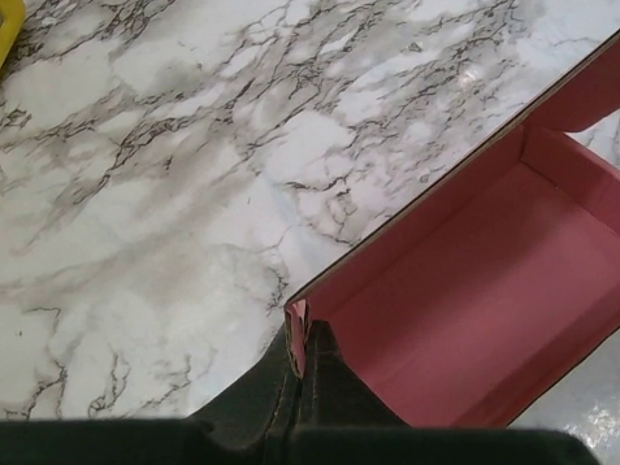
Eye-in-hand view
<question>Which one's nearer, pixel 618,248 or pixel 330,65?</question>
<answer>pixel 618,248</answer>
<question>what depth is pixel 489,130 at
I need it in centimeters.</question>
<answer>23.5</answer>
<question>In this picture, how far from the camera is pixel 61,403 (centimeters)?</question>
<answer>21.6</answer>
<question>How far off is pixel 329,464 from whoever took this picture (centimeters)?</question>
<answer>3.0</answer>
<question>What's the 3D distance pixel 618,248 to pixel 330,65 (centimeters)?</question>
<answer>15.4</answer>
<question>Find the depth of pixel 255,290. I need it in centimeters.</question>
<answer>22.2</answer>
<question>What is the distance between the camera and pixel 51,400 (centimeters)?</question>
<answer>21.6</answer>
